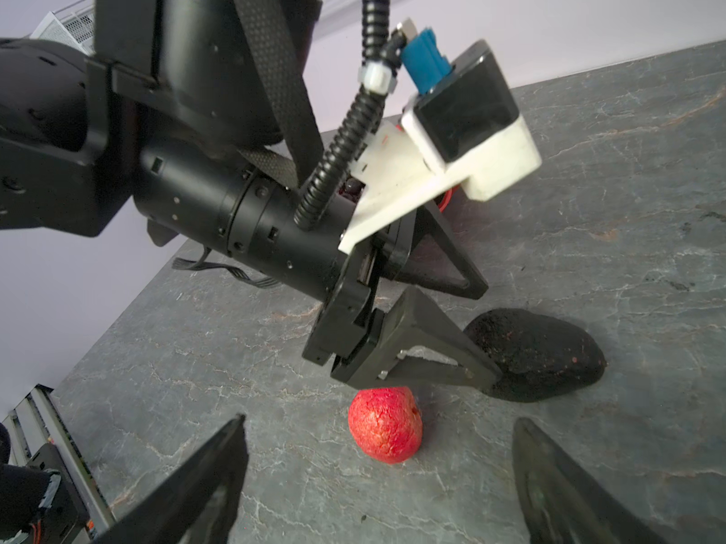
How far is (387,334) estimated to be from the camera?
0.128 m

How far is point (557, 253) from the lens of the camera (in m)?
0.277

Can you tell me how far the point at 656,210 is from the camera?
257mm

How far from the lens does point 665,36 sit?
0.361 meters

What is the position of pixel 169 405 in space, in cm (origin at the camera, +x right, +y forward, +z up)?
(-24.5, 40.8, -15.9)

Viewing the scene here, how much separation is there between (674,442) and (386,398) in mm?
172

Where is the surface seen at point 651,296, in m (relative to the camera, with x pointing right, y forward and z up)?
(0.219, 0.221, -0.017)

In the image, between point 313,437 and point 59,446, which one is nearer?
point 313,437

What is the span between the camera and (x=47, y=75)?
0.378 feet

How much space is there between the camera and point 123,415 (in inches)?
17.40

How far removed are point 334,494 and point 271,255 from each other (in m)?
0.209

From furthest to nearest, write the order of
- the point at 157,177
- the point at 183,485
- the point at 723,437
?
the point at 723,437 → the point at 157,177 → the point at 183,485

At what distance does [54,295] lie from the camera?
60.4 cm

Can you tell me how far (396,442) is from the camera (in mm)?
209

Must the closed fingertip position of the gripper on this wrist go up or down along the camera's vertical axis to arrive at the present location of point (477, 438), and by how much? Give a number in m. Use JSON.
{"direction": "down", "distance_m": 0.067}

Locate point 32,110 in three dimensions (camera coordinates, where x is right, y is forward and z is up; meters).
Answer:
(-0.111, 0.106, 0.051)

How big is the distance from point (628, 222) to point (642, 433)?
170mm

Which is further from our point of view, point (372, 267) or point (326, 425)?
point (326, 425)

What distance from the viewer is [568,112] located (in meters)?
0.383

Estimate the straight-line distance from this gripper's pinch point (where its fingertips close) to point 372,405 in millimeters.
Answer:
129

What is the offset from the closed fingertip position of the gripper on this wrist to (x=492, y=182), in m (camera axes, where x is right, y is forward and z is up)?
(0.044, 0.012, 0.078)

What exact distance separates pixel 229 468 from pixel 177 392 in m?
0.398

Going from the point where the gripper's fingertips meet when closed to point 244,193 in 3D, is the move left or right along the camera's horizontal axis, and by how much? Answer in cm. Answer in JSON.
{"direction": "left", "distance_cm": 5.2}

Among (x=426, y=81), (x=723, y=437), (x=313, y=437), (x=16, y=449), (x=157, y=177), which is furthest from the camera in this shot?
(x=16, y=449)

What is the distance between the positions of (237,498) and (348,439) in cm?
18.9

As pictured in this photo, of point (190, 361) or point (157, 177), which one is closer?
point (157, 177)

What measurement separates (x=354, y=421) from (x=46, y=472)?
45.5 centimetres
